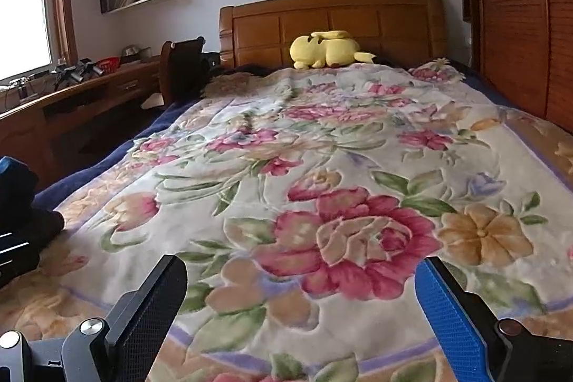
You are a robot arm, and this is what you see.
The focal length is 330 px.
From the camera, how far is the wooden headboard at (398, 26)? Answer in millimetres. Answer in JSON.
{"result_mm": 1787}
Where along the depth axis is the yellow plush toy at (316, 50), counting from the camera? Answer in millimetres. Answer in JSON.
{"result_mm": 1678}
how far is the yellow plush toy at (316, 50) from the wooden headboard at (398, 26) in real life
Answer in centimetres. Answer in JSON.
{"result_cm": 56.4}
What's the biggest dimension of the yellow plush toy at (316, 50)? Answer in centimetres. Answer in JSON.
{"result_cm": 38.1}
